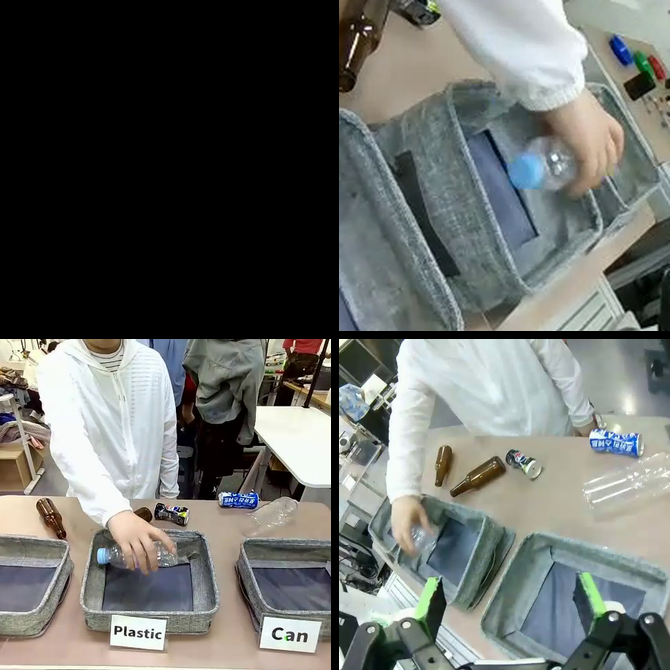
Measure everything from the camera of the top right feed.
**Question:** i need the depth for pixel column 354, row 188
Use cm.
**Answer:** roughly 51.5 centimeters

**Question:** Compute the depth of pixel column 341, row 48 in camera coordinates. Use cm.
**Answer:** roughly 60.3 centimeters

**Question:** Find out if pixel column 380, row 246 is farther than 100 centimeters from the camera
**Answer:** no

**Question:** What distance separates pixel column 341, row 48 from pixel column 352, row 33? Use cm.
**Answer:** roughly 2.2 centimeters

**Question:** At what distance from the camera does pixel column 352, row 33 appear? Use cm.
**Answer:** roughly 61.3 centimeters

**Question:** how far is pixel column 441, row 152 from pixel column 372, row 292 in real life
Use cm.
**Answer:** roughly 14.3 centimeters

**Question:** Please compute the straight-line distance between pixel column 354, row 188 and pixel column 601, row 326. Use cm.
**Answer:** roughly 73.2 centimeters

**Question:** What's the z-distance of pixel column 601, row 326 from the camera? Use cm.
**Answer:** roughly 110.7 centimeters

